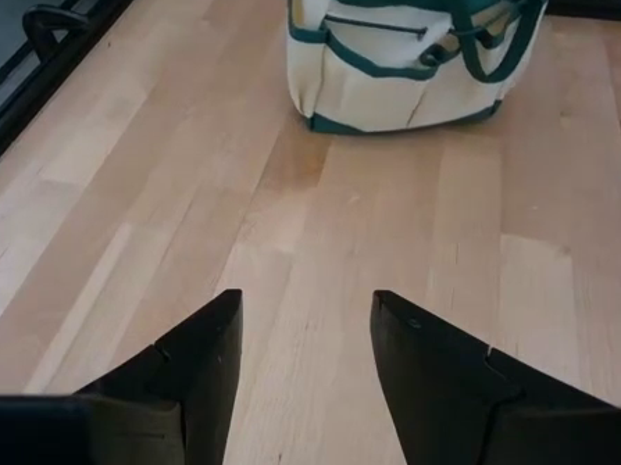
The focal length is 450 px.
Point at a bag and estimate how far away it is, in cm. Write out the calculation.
Pixel: (381, 32)
Opposite edges: (288, 55), (528, 55)
Size in pixels = 528 - 288 = 240 px
Real size ≈ 17.7 cm
Distance = focal length × real size / size in pixels = 450 × 17.7 / 240 = 33.2 cm
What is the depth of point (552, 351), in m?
0.28
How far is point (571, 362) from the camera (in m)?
0.27
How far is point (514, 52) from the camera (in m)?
0.32
